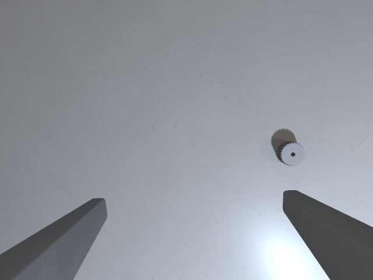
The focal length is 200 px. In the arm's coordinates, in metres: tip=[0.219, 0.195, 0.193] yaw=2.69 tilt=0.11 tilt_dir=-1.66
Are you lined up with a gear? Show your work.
Gear: pixel (291, 153)
Going straight down, the gripper lands at: (196, 152)
Offset right in the picture ≈ 0.140 m
Offset up in the picture ≈ -0.007 m
Picture right, in the arm's axes = (cos(yaw), sin(yaw)) = (cos(2.69), sin(2.69)) = (-0.900, 0.436)
Picture up, in the arm's axes = (-sin(yaw), cos(yaw)) = (-0.436, -0.900)
Move = offset right * picture right + offset up * picture up = 0.140 * (-0.900, 0.436) + (-0.007) * (-0.436, -0.900) = (-0.123, 0.067) m
Target = tip + move = (0.219, 0.195) + (-0.123, 0.067) = (0.096, 0.262) m
Length of the move = sqrt((-0.123)^2 + 0.067^2) = 0.140 m
Lined up (within 0.02 m)? 0.140 >= 0.02, so no
